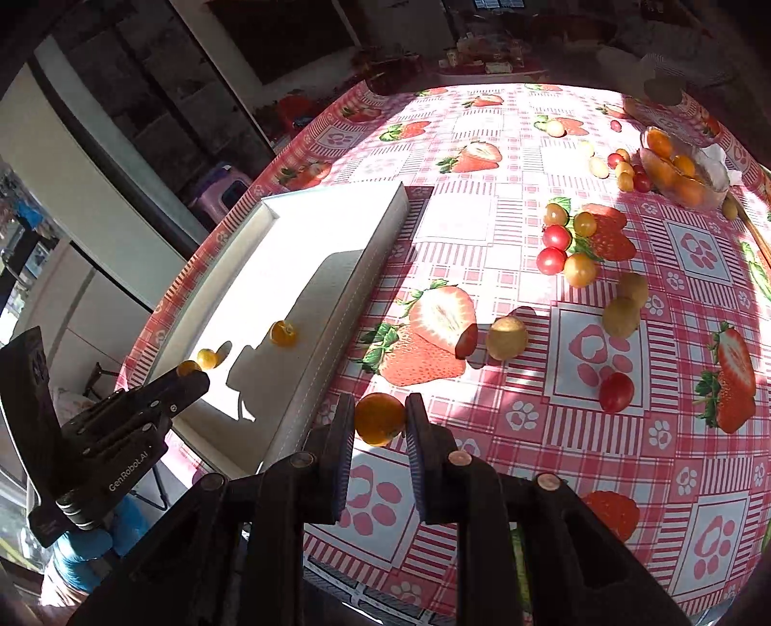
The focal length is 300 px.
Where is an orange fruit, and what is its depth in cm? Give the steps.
Position in the image: (378, 416)
Endpoints: (359, 436), (397, 399)
Span in the image = sqrt((397 - 359)^2 + (436 - 399)^2) = 53 px
Actual span ≈ 2.2 cm
Distance = focal length * actual span / span in the image = 300 * 2.2 / 53 = 12.5 cm
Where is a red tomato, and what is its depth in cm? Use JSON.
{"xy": [617, 390], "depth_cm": 12.0}
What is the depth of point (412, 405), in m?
0.111
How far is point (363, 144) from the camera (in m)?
0.425
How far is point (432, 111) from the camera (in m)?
0.425
